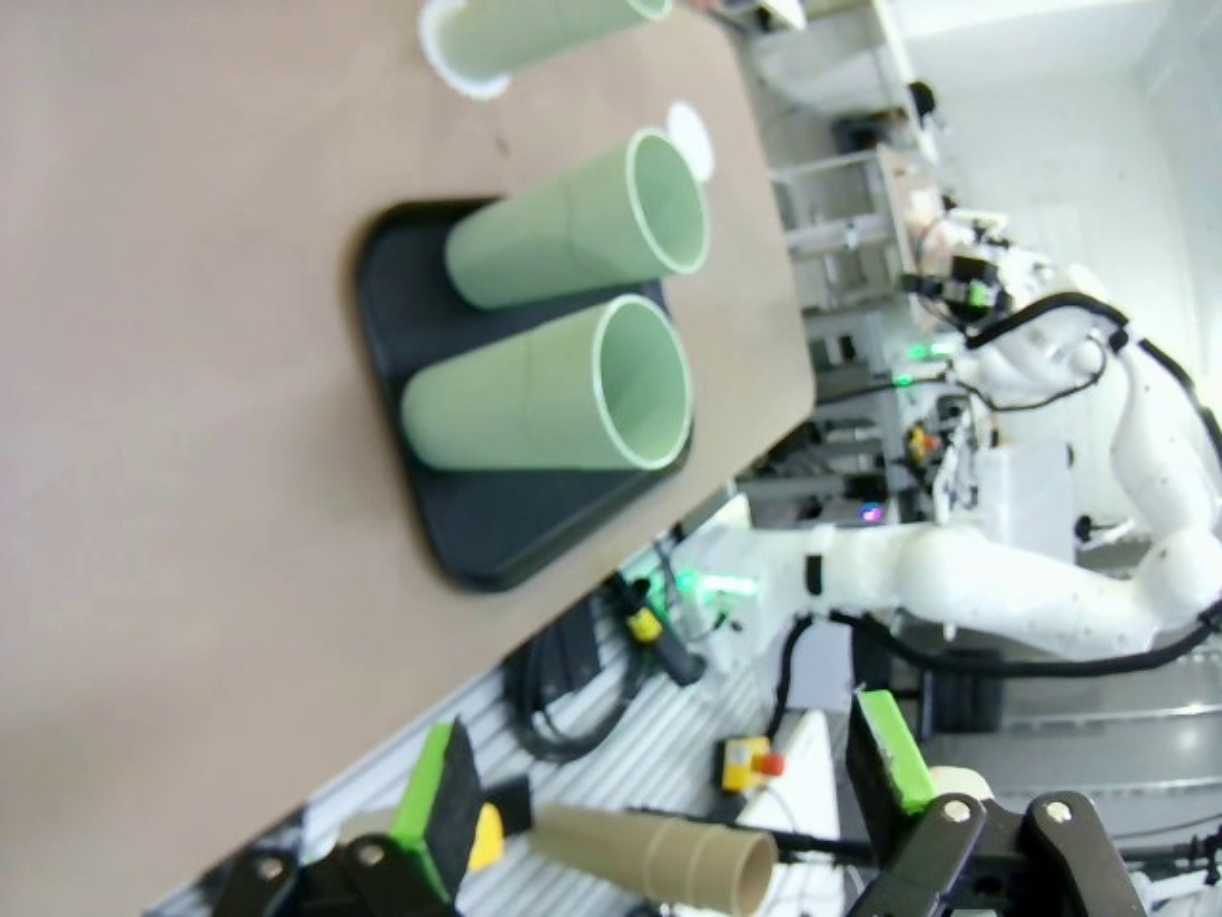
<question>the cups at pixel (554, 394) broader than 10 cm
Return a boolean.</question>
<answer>false</answer>
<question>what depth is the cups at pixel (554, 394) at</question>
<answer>In camera coordinates, the cups at pixel (554, 394) has a depth of 322 mm.</answer>
